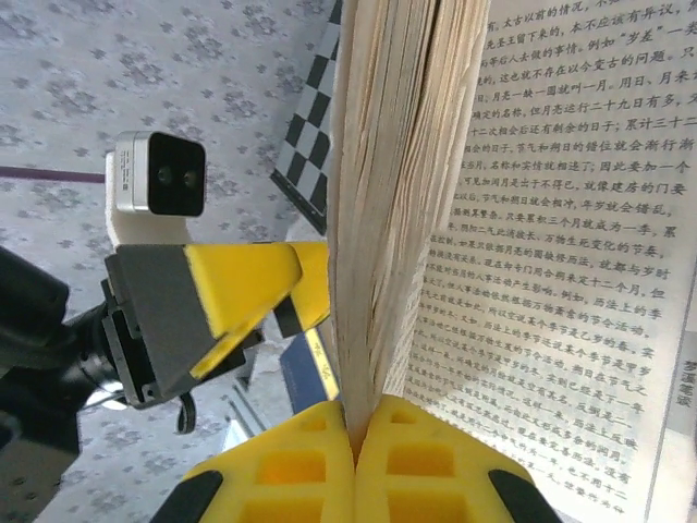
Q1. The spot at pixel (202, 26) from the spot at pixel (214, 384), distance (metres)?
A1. 0.530 metres

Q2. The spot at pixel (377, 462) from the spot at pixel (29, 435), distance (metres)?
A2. 0.246 metres

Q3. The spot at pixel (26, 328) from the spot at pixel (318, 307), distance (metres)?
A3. 0.151 metres

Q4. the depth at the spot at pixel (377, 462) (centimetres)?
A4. 6.6 centimetres

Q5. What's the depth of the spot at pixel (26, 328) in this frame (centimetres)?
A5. 21.2 centimetres

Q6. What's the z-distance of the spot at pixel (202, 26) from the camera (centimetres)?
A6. 53.8 centimetres

